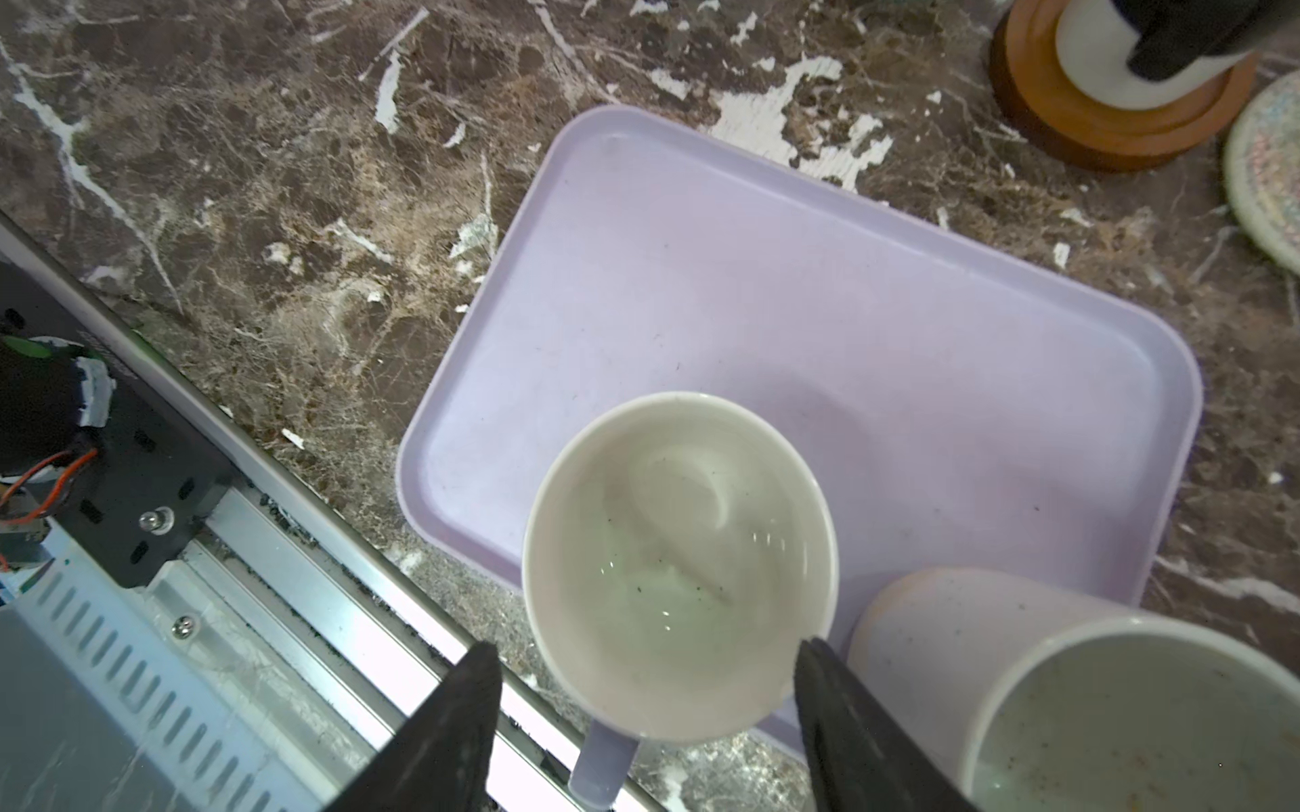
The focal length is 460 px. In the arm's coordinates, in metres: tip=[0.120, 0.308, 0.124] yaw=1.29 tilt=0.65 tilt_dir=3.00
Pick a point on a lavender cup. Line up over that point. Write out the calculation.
Lavender cup: pixel (675, 563)
Where the gripper would land: (666, 576)
Error right in the picture: about 0.004 m
Error up in the picture: about 0.004 m
Picture right, in the arm's axes = (cos(yaw), sin(yaw)) = (cos(1.29), sin(1.29)) = (0.277, 0.961)
Picture up, in the arm's axes = (-sin(yaw), cos(yaw)) = (-0.961, 0.277)
Move = error right * picture right + error up * picture up = 0.004 * (0.277, 0.961) + 0.004 * (-0.961, 0.277) = (-0.003, 0.005) m
New position = tip + move = (0.120, 0.308) + (-0.003, 0.005) = (0.117, 0.313) m
Length of the move = sqrt((-0.003)^2 + 0.005^2) = 0.006 m
Lined up already (within 0.02 m)? 0.006 < 0.02, so yes
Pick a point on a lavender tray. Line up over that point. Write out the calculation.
Lavender tray: pixel (844, 316)
Where the gripper would land: (666, 576)
Error right in the picture: about 0.086 m
Error up in the picture: about 0.109 m
Picture right, in the arm's axes = (cos(yaw), sin(yaw)) = (cos(1.29), sin(1.29)) = (0.277, 0.961)
Picture up, in the arm's axes = (-sin(yaw), cos(yaw)) = (-0.961, 0.277)
Move = error right * picture right + error up * picture up = 0.086 * (0.277, 0.961) + 0.109 * (-0.961, 0.277) = (-0.081, 0.113) m
New position = tip + move = (0.120, 0.308) + (-0.081, 0.113) = (0.039, 0.421) m
Length of the move = sqrt((-0.081)^2 + 0.113^2) = 0.139 m
Lined up already (within 0.02 m)? 0.139 >= 0.02, so no
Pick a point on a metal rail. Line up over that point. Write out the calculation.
Metal rail: pixel (296, 563)
Where the gripper would land: (666, 576)
Error right in the picture: about -0.184 m
Error up in the picture: about 0.002 m
Picture right, in the arm's axes = (cos(yaw), sin(yaw)) = (cos(1.29), sin(1.29)) = (0.277, 0.961)
Picture up, in the arm's axes = (-sin(yaw), cos(yaw)) = (-0.961, 0.277)
Move = error right * picture right + error up * picture up = -0.184 * (0.277, 0.961) + 0.002 * (-0.961, 0.277) = (-0.053, -0.176) m
New position = tip + move = (0.120, 0.308) + (-0.053, -0.176) = (0.067, 0.132) m
Length of the move = sqrt((-0.053)^2 + (-0.176)^2) = 0.184 m
Lined up already (within 0.02 m)? 0.184 >= 0.02, so no
